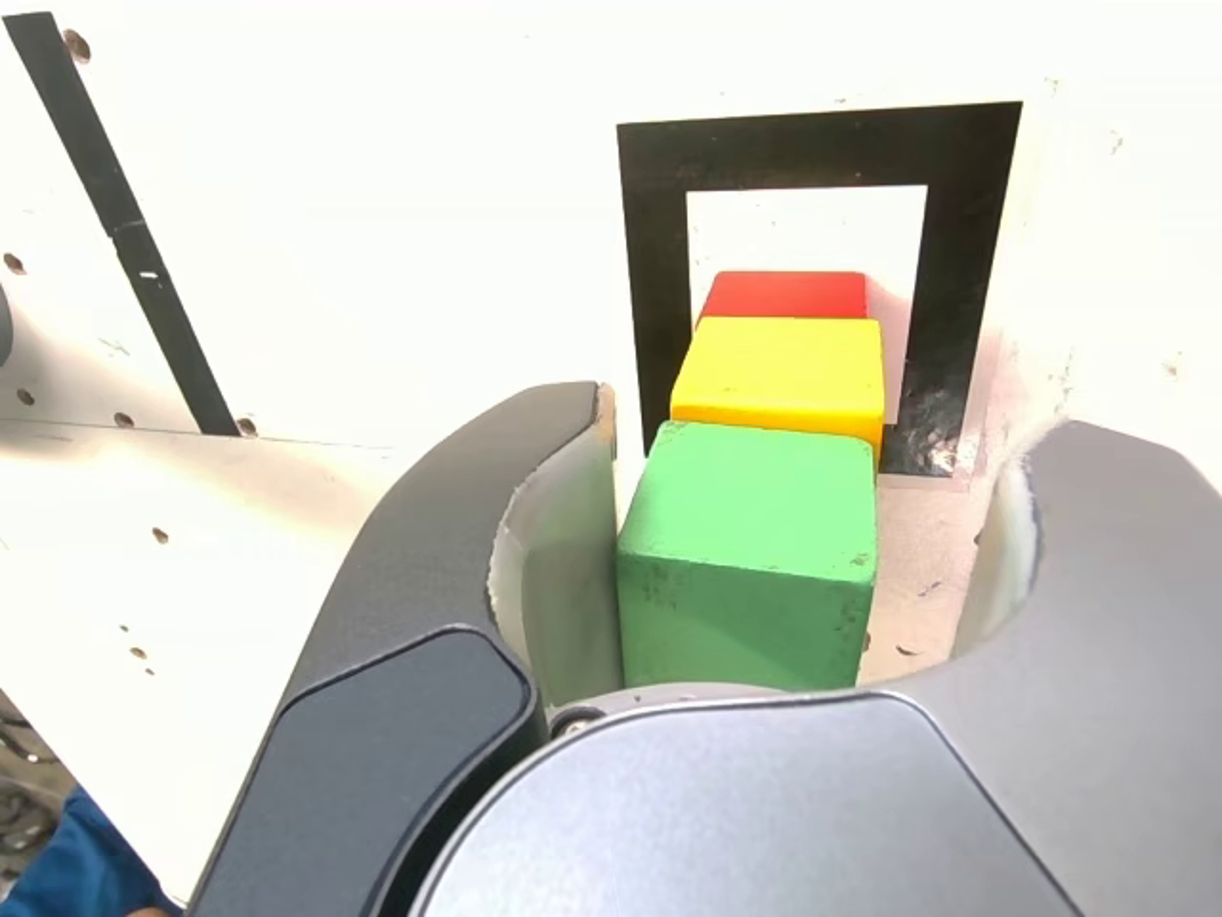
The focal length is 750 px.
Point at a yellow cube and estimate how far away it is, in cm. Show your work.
Location: (774, 373)
Edge pixels: (688, 352), (883, 392)
Size in the image = sqrt((883 - 688)**2 + (392 - 352)**2) = 199 px
Physical size ~ 4.2 cm
Distance = focal length * physical size / size in the image = 750 * 4.2 / 199 = 15.8 cm
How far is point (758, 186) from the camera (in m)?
0.20
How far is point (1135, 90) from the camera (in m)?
0.17
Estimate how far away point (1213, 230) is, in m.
0.17
